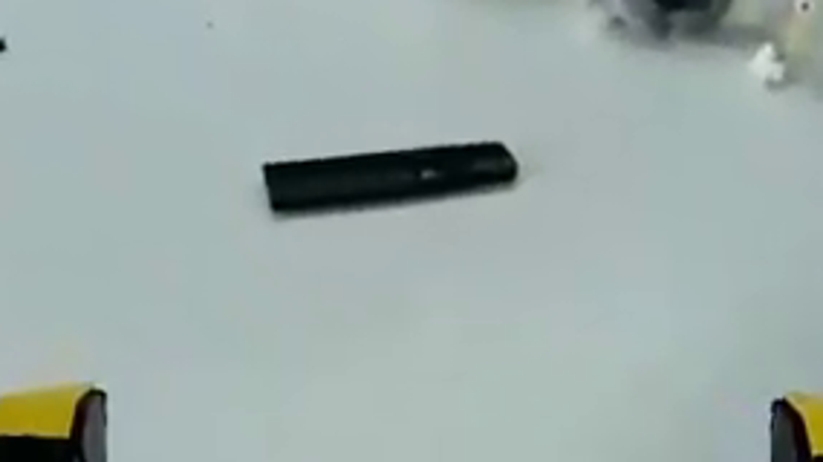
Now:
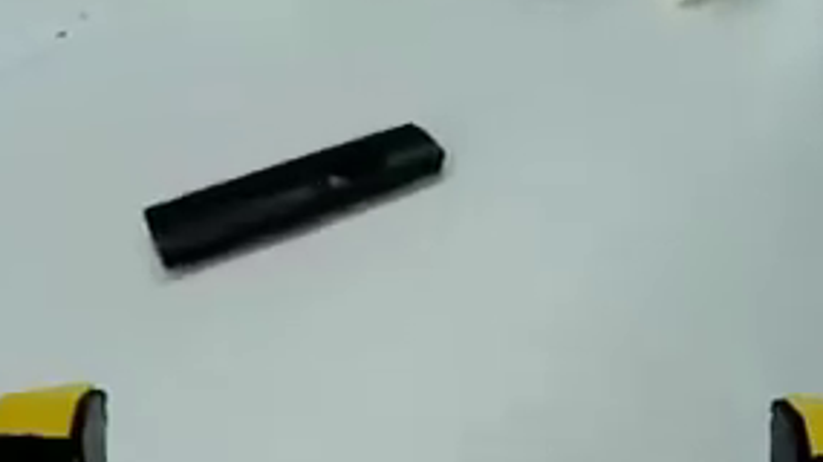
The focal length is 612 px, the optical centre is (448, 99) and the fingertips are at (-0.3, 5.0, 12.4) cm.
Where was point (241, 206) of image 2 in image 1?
[345, 177]
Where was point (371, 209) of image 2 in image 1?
[453, 200]
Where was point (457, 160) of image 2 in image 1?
[532, 175]
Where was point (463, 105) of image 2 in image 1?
[550, 139]
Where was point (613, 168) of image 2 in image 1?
[667, 207]
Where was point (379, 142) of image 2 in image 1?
[469, 151]
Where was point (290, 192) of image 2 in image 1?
[387, 173]
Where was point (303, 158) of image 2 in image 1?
[402, 151]
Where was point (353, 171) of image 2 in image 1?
[443, 168]
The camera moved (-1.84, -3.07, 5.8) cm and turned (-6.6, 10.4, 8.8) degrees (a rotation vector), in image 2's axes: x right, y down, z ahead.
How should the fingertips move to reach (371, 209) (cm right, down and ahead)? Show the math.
Same point in image 1: (453, 200)
Lens distortion: small
With the camera's turn undone = (453, 200) rotated by (6.6, -10.4, -8.8) degrees = (352, 136)
Shift in y = 136 - 209 = -73 px
Pixels from centre = 136 - 99 = 37 px
Depth = (focal length * move down - pixels from centre * move ahead) / shift = (612 * (-3.07) - 37 * 5.8) / (-73) = (-1878.84 - 214.6) / (-73) = -2093.44 / (-73) = 28.7 cm
Right of the camera = (x - centre x) * depth / focal length = (371 - 448) * 28.7 / 612 = -3.6 cm
Down from the camera = (y - centre y) * depth / focal length = (209 - 99) * 28.7 / 612 = 5.2 cm
From the fingertips = (right, down, depth) - fingertips = (-3.6, 5.2, 28.7) - (-0.3, 5.0, 12.4) = (-3.3, 0.2, 16.3) cm
Would the fingertips close on that exact spot? no
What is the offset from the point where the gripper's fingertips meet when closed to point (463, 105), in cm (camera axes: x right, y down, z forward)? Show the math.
Same point in image 1: (550, 139)
Lens distortion: small
With the camera's turn undone = (550, 139) rotated by (6.6, -10.4, -8.8) degrees = (438, 61)
Shift in y = 61 - 105 = -44 px
Pixels from centre = 61 - 99 = -38 px
Depth = (focal length * move down - pixels from centre * move ahead) / shift = (612 * (-3.07) - (-38) * 5.8) / (-44) = (-1878.84 - (-220.4)) / (-44) = -1658.44 / (-44) = 37.7 cm
Right of the camera = (x - centre x) * depth / focal length = (463 - 448) * 37.7 / 612 = 0.9 cm
Down from the camera = (y - centre y) * depth / focal length = (105 - 99) * 37.7 / 612 = 0.4 cm
From the fingertips = (right, down, depth) - fingertips = (0.9, 0.4, 37.7) - (-0.3, 5.0, 12.4) = (1.2, -4.6, 25.3) cm
Would the fingertips close on that exact spot? no
